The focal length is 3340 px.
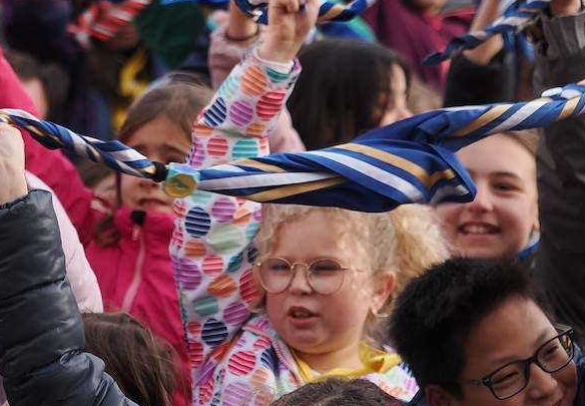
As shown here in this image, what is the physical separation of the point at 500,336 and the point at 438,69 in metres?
5.70

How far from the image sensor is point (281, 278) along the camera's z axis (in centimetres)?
762

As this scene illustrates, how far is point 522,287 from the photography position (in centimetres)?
698

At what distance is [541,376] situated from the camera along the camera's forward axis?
6797mm

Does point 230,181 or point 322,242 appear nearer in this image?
point 230,181

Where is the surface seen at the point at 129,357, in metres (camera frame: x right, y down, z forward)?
(-0.34, 0.32, 6.99)

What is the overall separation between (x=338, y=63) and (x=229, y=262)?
5.61ft

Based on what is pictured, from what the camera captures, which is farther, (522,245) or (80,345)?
(522,245)

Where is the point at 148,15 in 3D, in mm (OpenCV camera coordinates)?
(-512, -667, 11873)

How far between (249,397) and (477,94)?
6.42 feet

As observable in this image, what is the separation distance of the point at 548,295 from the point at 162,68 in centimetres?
528

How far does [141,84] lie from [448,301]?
6476 millimetres

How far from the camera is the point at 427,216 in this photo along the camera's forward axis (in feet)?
28.3

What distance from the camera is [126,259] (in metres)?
8.90

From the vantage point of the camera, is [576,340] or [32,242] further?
[576,340]

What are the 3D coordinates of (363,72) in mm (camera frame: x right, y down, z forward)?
(197, -364, 9316)

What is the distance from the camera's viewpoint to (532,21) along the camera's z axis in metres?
7.99

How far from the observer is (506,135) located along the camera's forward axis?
8.75m

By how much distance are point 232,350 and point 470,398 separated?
3.20ft

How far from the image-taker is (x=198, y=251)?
7744 millimetres

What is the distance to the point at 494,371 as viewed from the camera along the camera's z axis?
6823 millimetres

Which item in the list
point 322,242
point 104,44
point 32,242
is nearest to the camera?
point 32,242

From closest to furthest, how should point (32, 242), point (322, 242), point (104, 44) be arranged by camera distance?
point (32, 242) → point (322, 242) → point (104, 44)
